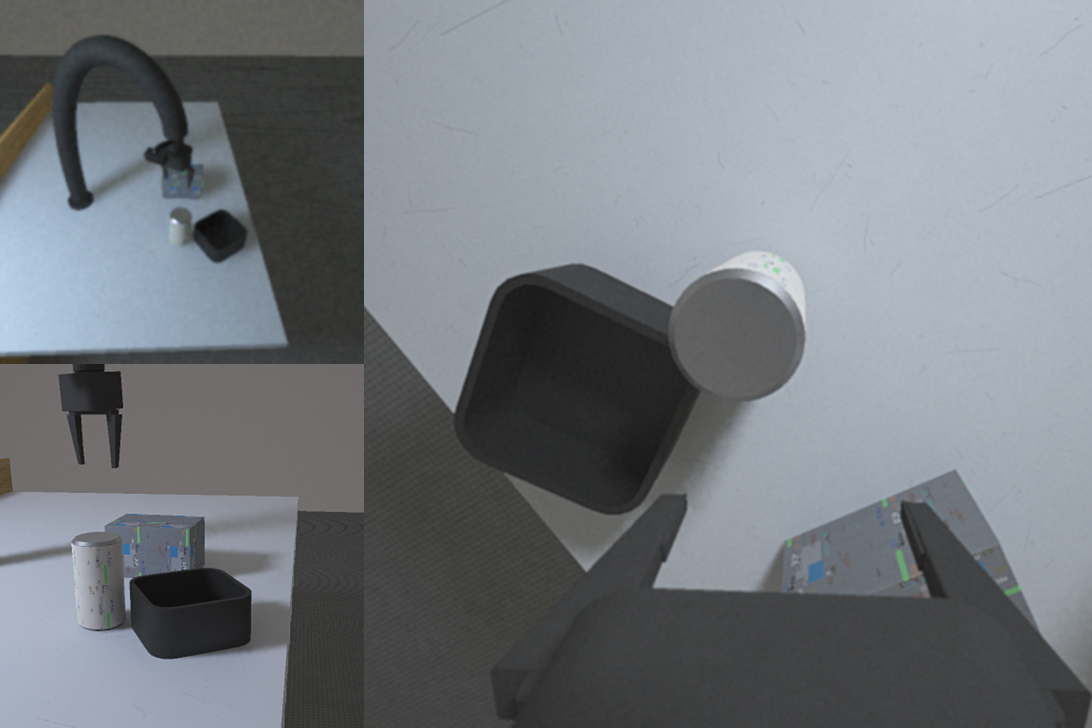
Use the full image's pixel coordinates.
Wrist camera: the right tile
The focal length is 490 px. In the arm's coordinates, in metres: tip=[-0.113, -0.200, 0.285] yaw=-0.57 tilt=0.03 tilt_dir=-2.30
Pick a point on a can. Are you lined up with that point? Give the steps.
Can: pixel (740, 327)
Where the gripper would land: (799, 341)
Error right in the image ~ -0.027 m
Error up in the image ~ 0.036 m
Image right, in the arm's axes = (cos(yaw), sin(yaw)) = (cos(-0.57), sin(-0.57)) = (0.842, -0.540)
Image up, in the arm's axes = (-sin(yaw), cos(yaw)) = (0.540, 0.842)
Move = error right * image right + error up * image up = -0.027 * (0.842, -0.540) + 0.036 * (0.540, 0.842) = (-0.003, 0.045) m
New position = tip + move = (-0.113, -0.200) + (-0.003, 0.045) = (-0.116, -0.155) m
Length of the move = sqrt((-0.003)**2 + 0.045**2) = 0.045 m
Lined up (within 0.02 m)? 0.045 >= 0.02, so no
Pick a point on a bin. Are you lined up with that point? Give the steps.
Bin: pixel (575, 387)
Where the gripper would land: (799, 341)
Error right in the image ~ -0.167 m
Error up in the image ~ -0.040 m
Image right, in the arm's axes = (cos(yaw), sin(yaw)) = (cos(-0.57), sin(-0.57)) = (0.842, -0.540)
Image up, in the arm's axes = (-sin(yaw), cos(yaw)) = (0.540, 0.842)
Move = error right * image right + error up * image up = -0.167 * (0.842, -0.540) + (-0.040) * (0.540, 0.842) = (-0.162, 0.057) m
New position = tip + move = (-0.113, -0.200) + (-0.162, 0.057) = (-0.275, -0.143) m
Length of the move = sqrt((-0.162)**2 + 0.057**2) = 0.172 m
Lined up (within 0.02 m)? 0.172 >= 0.02, so no
